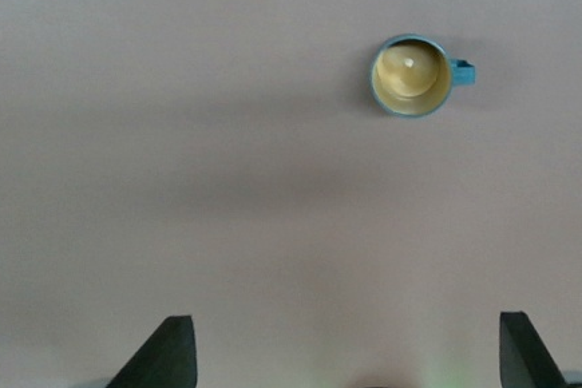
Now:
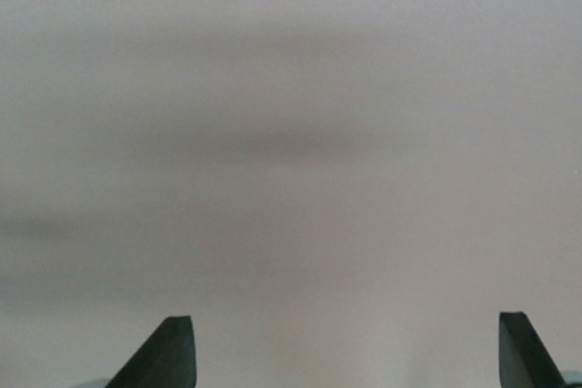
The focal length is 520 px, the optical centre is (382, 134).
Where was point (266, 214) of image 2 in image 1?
[306, 161]
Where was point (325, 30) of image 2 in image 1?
out of view
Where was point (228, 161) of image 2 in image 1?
[269, 111]
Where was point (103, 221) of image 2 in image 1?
[157, 174]
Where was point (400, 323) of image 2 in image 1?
[438, 267]
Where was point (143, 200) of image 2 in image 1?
[193, 152]
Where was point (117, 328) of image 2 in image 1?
[171, 279]
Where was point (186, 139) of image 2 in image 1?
[231, 92]
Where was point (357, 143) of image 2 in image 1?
[389, 88]
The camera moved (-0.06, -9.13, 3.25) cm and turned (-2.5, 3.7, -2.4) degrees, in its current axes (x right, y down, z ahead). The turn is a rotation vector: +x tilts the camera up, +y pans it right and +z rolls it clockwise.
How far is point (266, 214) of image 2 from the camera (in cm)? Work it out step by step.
In image 1: (306, 161)
Lens distortion: small
Without the rotation = (306, 161) rotated by (2.5, -3.7, 2.4) degrees = (271, 135)
Parallax in y = 135 − 214 = -79 px
Pixels from centre = 135 − 134 = 1 px
Depth = (focal length × move down − pixels from centre × move ahead) / parallax = (520 × (-9.13) − 1 × 3.25) / (-79) = (-4747.6 − 3.25) / (-79) = -4750.85 / (-79) = 60.1 cm
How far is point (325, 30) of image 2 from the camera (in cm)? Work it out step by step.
In image 1: out of view, so can't triangulate
Depth ≈ 53.7 cm
